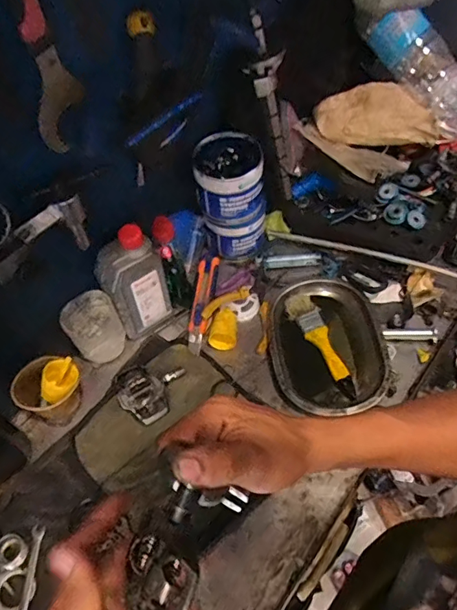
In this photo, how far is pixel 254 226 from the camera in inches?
29.44

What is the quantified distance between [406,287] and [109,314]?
446 millimetres

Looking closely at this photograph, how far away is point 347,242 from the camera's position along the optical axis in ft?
2.52

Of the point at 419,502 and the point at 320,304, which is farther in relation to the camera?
the point at 320,304

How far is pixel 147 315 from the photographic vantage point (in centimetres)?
69.8

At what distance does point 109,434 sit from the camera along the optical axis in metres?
0.62

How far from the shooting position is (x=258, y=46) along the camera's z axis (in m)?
0.59

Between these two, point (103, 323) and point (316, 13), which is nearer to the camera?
point (103, 323)

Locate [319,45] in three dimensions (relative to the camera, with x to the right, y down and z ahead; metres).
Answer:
(0.159, -0.455, 0.818)

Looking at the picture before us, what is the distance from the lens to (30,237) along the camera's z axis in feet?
1.67

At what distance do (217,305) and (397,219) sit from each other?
31.8 cm

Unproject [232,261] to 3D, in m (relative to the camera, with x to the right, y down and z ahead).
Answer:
(0.007, -0.073, 0.793)

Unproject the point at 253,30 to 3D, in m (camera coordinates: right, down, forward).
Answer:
(0.031, -0.340, 0.581)

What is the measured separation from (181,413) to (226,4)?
50.8 centimetres

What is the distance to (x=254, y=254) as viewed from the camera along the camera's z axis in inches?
30.76

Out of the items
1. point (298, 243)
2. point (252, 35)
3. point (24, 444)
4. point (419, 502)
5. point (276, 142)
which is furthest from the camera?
point (298, 243)

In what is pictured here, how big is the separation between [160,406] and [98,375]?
0.439 ft

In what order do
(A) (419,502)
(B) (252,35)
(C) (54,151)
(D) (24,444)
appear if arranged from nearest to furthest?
(A) (419,502)
(C) (54,151)
(B) (252,35)
(D) (24,444)

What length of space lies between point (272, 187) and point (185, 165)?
16.3 centimetres

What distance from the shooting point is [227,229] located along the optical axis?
0.73 metres

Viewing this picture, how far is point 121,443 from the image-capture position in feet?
2.02

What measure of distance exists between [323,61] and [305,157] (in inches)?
8.16

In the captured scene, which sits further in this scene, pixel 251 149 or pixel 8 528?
pixel 251 149
